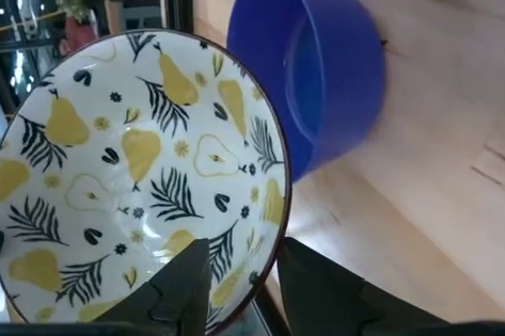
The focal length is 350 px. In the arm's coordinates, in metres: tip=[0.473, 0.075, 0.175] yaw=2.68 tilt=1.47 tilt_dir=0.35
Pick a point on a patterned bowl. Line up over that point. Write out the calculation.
Patterned bowl: pixel (138, 181)
Spot straight below the gripper: (256, 254)
Offset right in the picture: about -0.056 m
Offset up in the picture: about -0.047 m (measured in the arm's xy plane; from this camera angle, the point appears above the landing spot)
Picture right, in the arm's axes = (cos(yaw), sin(yaw)) = (cos(2.68), sin(2.68)) = (-0.895, 0.445)
Picture up, in the arm's axes = (-sin(yaw), cos(yaw)) = (-0.445, -0.895)
Move = offset right * picture right + offset up * picture up = -0.056 * (-0.895, 0.445) + (-0.047) * (-0.445, -0.895) = (0.071, 0.017) m
Goal = tip + move = (0.473, 0.075) + (0.071, 0.017) = (0.544, 0.092) m
Distance to move = sqrt(0.071^2 + 0.017^2) = 0.073 m
Lined up before moving (within 0.02 m)? 0.073 >= 0.02, so no
